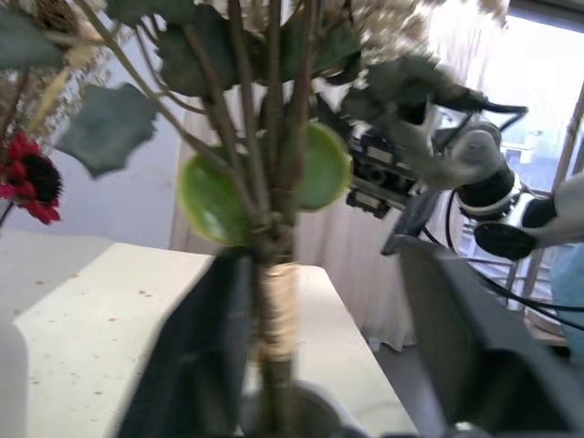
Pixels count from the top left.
Range to the wrapped stems at pixel [276, 309] (cm)?

Somewhere near 11.5 centimeters.

What's the distance to the spot at [47, 299] from the camera position (cm)?

43.7 centimeters or so.

Distance of the spot at [7, 58] from the lens (cm)?

Its depth is about 11.8 centimeters.

How far away from the viewer does the spot at [228, 83] sit (cm)?

Looks like 10.5 centimeters.

which is nearer, the spot at [564, 367] or the spot at [26, 122]

The closer one is the spot at [564, 367].

